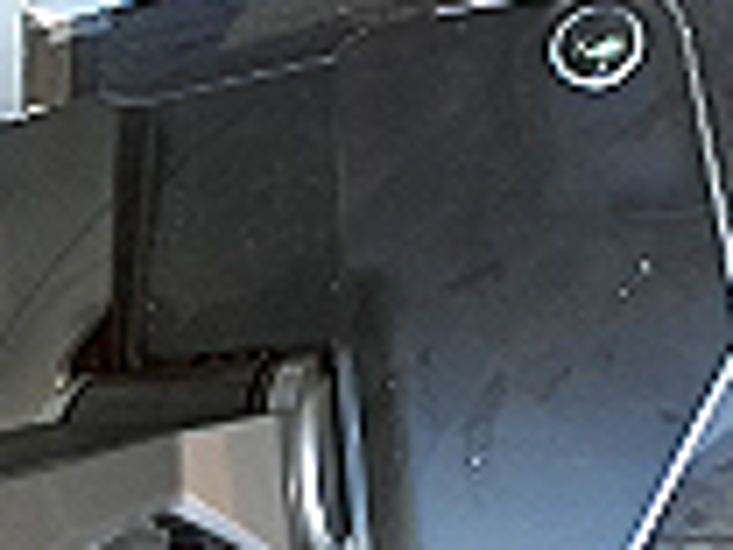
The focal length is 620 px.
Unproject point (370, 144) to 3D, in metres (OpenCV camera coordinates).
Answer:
(0.002, -0.094, 0.451)

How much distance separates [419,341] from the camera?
412 mm

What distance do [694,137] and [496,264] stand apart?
0.461 feet

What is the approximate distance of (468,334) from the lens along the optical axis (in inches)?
15.98

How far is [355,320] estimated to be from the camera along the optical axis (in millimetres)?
424

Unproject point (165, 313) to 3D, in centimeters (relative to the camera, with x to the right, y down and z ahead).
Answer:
(-16.3, 3.1, 48.6)

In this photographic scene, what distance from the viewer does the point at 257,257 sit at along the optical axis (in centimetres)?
48.3

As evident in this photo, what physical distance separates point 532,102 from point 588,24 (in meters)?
0.057

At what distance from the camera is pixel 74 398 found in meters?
0.373

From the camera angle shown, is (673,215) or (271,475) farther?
(673,215)

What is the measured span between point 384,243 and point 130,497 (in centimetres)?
25.9

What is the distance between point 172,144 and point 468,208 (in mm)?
277

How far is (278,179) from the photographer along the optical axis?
501 mm

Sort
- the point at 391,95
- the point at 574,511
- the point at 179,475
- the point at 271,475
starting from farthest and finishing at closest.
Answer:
1. the point at 391,95
2. the point at 574,511
3. the point at 271,475
4. the point at 179,475

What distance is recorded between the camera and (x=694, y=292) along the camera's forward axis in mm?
383

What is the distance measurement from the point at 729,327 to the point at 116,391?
368mm

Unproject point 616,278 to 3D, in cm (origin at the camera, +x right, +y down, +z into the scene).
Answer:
(15.3, 0.3, 39.3)

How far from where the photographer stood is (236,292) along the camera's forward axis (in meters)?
0.478

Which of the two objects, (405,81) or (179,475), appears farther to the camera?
(405,81)

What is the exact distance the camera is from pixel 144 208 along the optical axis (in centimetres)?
51.8

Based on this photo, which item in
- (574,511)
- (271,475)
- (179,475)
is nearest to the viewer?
(179,475)

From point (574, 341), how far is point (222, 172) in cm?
30.9

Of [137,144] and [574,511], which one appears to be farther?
[137,144]
